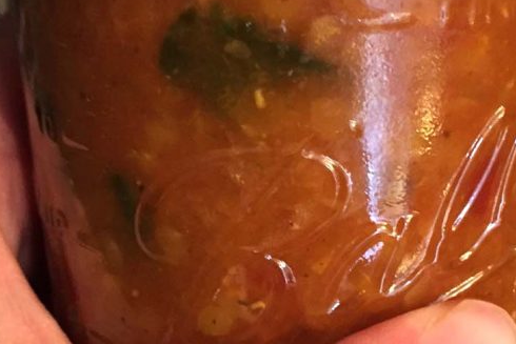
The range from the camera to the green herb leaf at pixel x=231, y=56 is 0.225 metres.
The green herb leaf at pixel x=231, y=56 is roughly 0.013 metres across.
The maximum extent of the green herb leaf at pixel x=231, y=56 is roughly 0.024 metres.
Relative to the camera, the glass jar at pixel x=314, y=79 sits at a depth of 0.225 metres.
